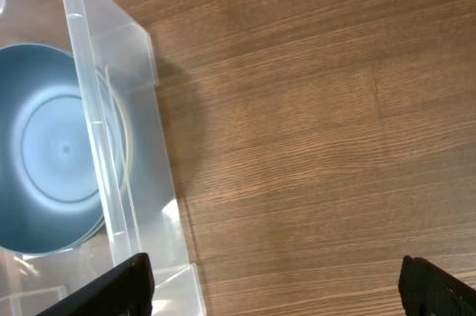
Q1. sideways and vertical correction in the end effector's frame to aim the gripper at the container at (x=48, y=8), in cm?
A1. The in-plane displacement from the gripper axis to the container at (x=48, y=8) amounts to 23.9 cm left and 6.7 cm up.

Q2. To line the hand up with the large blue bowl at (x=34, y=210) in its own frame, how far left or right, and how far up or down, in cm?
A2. The sideways and vertical offset from the gripper's axis to the large blue bowl at (x=34, y=210) is 27.1 cm left and 13.1 cm down.

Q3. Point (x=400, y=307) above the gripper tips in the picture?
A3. No.

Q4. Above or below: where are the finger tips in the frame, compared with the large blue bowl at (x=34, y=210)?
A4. The finger tips appear below the large blue bowl at (x=34, y=210) in the frame.

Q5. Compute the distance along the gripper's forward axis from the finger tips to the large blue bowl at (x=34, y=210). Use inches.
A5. It's 8.5 in.

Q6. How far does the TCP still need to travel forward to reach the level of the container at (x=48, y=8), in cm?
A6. 28.0 cm more.

